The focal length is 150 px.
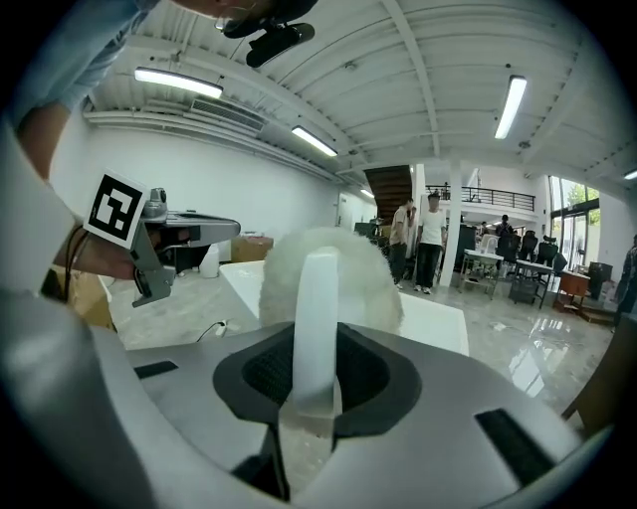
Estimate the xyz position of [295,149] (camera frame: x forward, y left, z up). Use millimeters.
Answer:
(3300, 604, 2421)

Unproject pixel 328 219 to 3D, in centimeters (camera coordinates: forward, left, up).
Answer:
(504.3, -31.3, 97.8)

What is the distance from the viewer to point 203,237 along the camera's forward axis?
0.575 ft

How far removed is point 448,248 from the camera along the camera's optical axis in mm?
2414

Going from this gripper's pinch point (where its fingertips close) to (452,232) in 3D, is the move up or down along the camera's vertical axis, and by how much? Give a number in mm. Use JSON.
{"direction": "up", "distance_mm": 359}

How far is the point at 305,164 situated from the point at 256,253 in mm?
2484

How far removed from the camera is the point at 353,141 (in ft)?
9.203

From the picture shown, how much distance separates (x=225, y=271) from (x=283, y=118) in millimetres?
2777

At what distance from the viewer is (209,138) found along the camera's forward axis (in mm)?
2120

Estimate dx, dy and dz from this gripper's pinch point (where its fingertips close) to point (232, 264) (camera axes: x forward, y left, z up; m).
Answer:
(0.982, 0.681, -0.081)

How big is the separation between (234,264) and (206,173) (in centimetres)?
251.6

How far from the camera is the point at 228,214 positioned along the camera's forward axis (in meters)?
2.795

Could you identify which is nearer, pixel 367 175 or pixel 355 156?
pixel 355 156

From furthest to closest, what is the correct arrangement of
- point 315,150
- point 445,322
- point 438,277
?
point 315,150, point 438,277, point 445,322

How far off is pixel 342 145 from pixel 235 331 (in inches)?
147.87

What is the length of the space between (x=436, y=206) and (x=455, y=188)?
3.115 ft

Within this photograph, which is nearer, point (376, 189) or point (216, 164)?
point (216, 164)

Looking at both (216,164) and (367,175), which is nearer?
(216,164)

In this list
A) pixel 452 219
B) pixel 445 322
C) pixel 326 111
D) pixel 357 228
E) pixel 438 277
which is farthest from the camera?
pixel 357 228

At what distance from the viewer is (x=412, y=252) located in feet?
10.739

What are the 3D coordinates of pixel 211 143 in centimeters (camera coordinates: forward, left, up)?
(221.6, 211.6, 204.5)

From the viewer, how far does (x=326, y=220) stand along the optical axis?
16.343ft

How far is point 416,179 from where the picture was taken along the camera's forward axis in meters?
3.246

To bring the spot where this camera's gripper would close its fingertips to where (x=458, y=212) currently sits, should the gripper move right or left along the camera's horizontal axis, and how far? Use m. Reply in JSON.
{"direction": "right", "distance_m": 2.688}

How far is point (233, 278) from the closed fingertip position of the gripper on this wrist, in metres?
0.908

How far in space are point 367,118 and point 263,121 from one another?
180.9 cm

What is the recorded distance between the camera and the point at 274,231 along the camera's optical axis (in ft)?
11.866
